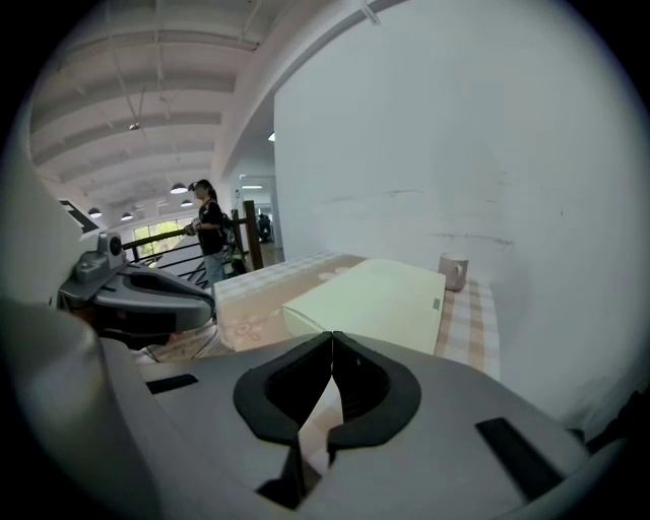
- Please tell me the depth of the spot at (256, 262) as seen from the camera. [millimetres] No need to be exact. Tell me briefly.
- 2318 millimeters.
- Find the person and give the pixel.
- (210, 239)
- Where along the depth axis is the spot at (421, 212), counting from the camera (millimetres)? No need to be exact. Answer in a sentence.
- I'd say 481 millimeters.
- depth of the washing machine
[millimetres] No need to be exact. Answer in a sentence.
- I can't see the washing machine here.
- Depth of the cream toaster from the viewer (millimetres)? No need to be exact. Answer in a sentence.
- I'd need a view that shows the cream toaster, and this one doesn't.
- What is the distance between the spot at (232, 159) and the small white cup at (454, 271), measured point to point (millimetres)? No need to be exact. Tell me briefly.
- Estimated: 3432 millimeters.
